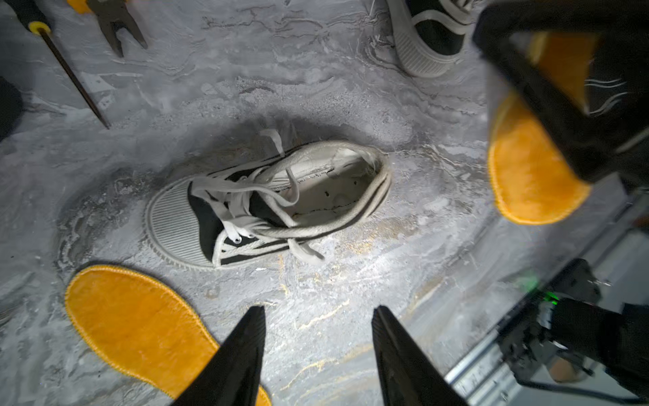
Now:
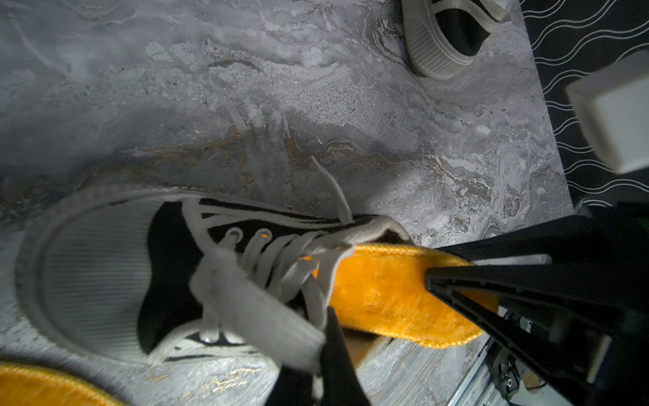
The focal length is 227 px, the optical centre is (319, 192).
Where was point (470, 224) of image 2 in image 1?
[474, 207]
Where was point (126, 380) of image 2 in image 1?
[193, 294]
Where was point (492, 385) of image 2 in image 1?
[505, 365]
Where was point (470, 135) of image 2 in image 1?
[472, 123]
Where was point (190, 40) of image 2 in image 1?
[227, 78]
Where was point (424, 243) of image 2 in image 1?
[421, 222]
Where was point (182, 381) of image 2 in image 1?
[225, 301]
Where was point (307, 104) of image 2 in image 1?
[309, 112]
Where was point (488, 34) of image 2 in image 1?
[461, 35]
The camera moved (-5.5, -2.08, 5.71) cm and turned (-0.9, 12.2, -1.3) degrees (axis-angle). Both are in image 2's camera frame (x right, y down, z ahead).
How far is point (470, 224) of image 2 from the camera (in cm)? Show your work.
Match in image 1: (474, 207)
Lens distortion: small
With the camera's turn undone = (474, 207) rotated by (0.9, -12.2, 1.3) degrees = (411, 205)
Shift in x = 411 − 470 = -59 px
Pixels from centre = 411 − 319 = 92 px
Depth = (focal length × move right − pixels from centre × move ahead) ÷ shift = (227 × (-5.5) − 92 × 5.71) ÷ (-59) = (-1248.5 − 525.32) ÷ (-59) = -1773.82 ÷ (-59) = 30.1 cm
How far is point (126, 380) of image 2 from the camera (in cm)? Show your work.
Match in image 1: (193, 294)
Lens distortion: small, but non-square pixels can throw off triangulation
Estimated depth ≈ 14.5 cm
